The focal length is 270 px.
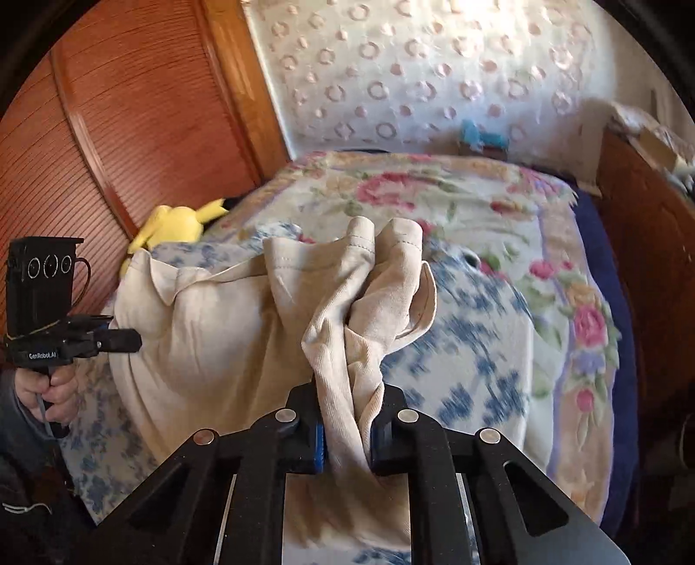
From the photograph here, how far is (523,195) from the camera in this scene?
33.11 inches

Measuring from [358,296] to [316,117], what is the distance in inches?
81.51

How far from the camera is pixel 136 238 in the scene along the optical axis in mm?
679

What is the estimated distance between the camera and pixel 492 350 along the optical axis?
0.677 feet

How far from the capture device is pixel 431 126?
1.455m

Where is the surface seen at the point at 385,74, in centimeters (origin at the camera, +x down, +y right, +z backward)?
(-143.9, 25.3, -127.7)

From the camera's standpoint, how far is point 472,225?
2.510ft

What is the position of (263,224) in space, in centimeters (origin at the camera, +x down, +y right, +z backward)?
(-27.2, -29.0, -90.7)

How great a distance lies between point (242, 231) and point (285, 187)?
37.2 cm

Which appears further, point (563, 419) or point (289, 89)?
point (289, 89)

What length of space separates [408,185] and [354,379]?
1.029 metres

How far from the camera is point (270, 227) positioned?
2.922ft

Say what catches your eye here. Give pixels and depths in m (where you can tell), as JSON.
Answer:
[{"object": "wooden wardrobe", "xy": [109, 130]}, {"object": "yellow plush toy", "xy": [174, 226], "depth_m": 0.727}]

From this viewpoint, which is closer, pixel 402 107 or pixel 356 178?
pixel 356 178

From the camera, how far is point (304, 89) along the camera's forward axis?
1514mm

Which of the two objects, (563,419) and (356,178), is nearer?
(563,419)

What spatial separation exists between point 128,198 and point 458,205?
1157 millimetres

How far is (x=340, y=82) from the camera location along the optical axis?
141.0cm
